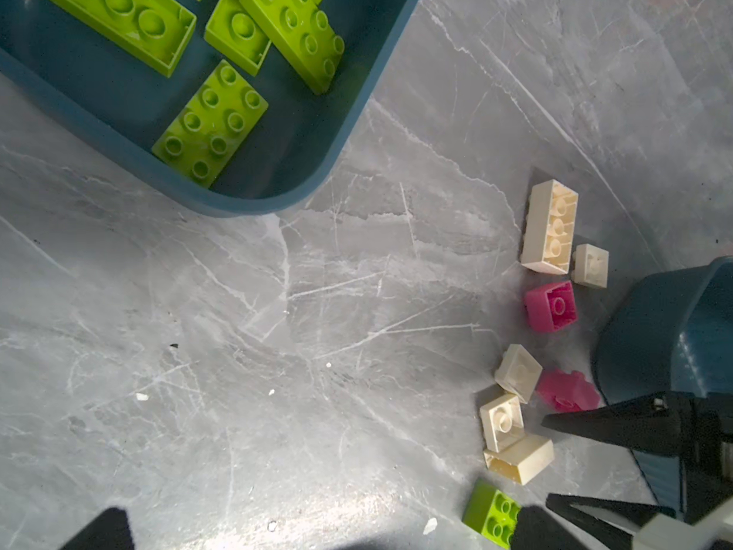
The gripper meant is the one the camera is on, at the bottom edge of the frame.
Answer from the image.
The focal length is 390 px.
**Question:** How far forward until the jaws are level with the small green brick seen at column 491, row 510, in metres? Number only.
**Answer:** 0.126

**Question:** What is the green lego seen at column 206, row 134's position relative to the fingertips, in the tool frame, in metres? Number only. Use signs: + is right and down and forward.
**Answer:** (-0.062, -0.070, 0.163)

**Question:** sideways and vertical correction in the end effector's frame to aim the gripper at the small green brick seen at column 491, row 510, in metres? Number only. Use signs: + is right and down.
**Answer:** (0.118, 0.160)

